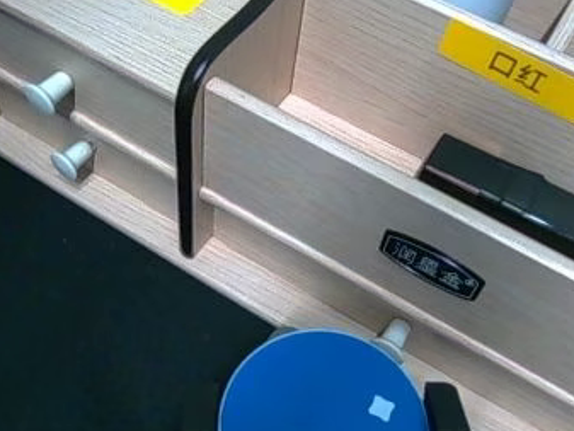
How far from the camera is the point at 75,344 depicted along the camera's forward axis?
23.1 cm

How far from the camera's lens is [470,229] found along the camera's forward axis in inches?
6.62

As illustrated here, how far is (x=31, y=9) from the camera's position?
0.211 m

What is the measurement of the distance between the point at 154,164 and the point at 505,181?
0.116 meters

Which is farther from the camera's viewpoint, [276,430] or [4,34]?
[4,34]

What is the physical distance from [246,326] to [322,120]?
8.0 centimetres

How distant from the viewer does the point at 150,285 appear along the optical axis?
0.247 meters

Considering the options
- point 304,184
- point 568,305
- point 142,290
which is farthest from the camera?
point 142,290

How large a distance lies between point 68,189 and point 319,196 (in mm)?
120

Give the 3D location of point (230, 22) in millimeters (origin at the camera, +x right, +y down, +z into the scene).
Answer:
(-16, -56, 194)

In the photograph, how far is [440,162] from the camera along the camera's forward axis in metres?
0.214

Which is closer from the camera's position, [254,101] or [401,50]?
[254,101]

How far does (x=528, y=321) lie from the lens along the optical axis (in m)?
0.180

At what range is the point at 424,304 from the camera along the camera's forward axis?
0.657 feet

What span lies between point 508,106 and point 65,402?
0.556 ft

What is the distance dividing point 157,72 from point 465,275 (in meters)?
0.106

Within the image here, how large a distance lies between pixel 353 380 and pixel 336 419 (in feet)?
0.040

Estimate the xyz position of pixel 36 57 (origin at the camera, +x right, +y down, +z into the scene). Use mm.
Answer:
(-85, -54, 226)

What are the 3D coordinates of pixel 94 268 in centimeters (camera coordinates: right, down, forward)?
(-7.1, 1.9, 24.9)

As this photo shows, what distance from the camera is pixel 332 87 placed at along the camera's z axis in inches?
9.42

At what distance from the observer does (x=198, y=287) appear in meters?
0.248

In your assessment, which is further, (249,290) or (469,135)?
(249,290)

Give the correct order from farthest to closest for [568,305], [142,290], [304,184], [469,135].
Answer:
[142,290] > [469,135] > [304,184] > [568,305]
